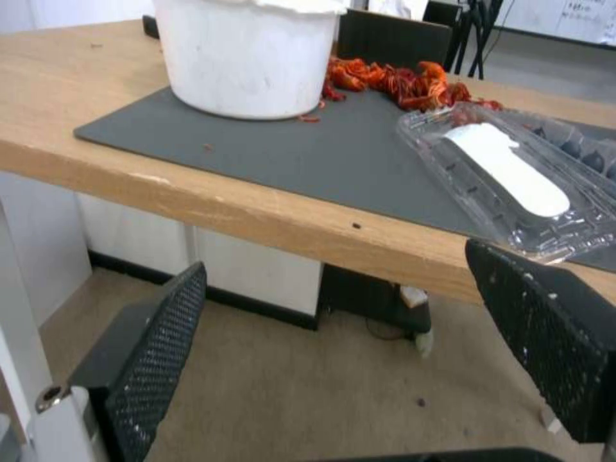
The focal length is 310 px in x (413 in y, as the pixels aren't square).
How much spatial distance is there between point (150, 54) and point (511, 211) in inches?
20.56

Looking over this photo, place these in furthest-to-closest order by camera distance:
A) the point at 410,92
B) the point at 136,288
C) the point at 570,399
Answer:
the point at 136,288 → the point at 410,92 → the point at 570,399

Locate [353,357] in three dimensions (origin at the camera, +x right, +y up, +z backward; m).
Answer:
(0.165, -0.321, -1.107)

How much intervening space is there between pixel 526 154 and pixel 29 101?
46.5 centimetres

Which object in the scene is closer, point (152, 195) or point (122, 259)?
point (152, 195)

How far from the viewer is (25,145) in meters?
0.239

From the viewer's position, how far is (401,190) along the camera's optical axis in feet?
0.864

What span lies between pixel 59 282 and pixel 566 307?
56.31 inches

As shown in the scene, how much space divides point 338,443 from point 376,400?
0.577ft

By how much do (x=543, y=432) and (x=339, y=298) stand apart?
72.2 cm

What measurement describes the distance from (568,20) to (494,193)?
2.583m

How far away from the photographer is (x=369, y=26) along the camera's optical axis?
25.60 inches

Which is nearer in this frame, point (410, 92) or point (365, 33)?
point (410, 92)

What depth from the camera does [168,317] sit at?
3.61 inches

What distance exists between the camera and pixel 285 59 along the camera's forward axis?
1.018ft

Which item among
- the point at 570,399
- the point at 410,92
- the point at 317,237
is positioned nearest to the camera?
the point at 570,399

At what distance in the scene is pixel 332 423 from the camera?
94.0 centimetres

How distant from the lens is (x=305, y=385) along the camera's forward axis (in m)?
1.013

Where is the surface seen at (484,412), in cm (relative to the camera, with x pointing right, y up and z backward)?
(57.7, -43.1, -101.4)

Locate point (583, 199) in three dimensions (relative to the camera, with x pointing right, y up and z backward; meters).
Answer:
(0.207, 0.021, -0.232)

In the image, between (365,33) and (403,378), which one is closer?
(365,33)

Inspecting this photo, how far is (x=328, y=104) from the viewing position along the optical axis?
0.414 meters

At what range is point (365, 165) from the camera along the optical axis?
0.948ft
